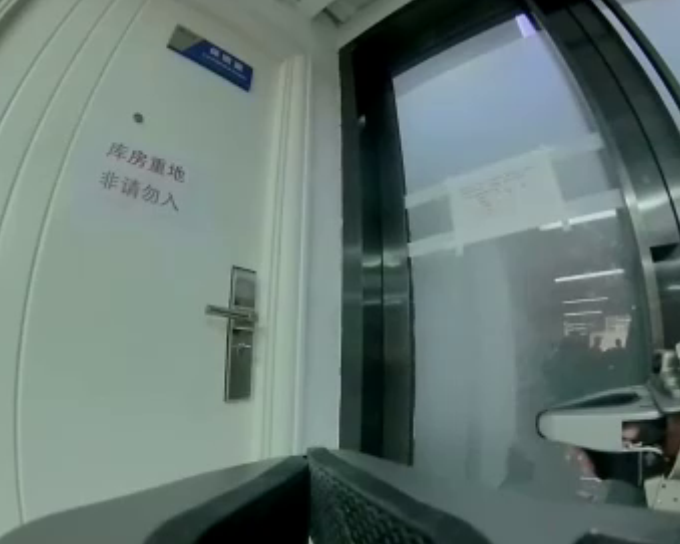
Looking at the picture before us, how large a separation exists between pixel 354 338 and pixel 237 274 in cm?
42.3

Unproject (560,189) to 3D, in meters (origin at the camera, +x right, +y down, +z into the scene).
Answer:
(0.628, -0.244, 0.770)

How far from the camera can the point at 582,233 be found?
711 mm

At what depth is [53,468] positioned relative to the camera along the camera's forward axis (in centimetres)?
32.7

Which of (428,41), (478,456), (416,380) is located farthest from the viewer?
(428,41)

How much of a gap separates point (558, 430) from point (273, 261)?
723mm

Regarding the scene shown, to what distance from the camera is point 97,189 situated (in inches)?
20.09

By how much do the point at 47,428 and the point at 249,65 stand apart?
1178 mm

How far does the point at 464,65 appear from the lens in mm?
1066

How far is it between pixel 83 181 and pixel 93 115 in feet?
0.567

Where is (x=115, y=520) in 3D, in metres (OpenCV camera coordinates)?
(-0.055, 0.062, 0.048)

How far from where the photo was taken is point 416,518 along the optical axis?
0.059 m

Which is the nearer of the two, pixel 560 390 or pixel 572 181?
pixel 560 390

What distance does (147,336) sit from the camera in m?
0.538

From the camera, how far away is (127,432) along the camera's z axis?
454 millimetres

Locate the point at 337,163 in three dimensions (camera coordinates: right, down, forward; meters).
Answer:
(-0.004, -0.423, 1.158)

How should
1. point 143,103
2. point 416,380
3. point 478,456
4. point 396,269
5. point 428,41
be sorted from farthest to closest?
1. point 428,41
2. point 396,269
3. point 416,380
4. point 478,456
5. point 143,103

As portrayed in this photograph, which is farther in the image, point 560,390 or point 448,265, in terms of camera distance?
point 448,265

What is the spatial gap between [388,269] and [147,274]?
30.23 inches

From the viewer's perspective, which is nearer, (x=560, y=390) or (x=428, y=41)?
(x=560, y=390)

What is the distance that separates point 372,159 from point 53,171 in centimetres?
107.1

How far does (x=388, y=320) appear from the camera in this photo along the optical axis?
101.9 centimetres

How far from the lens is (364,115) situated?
1.268 meters
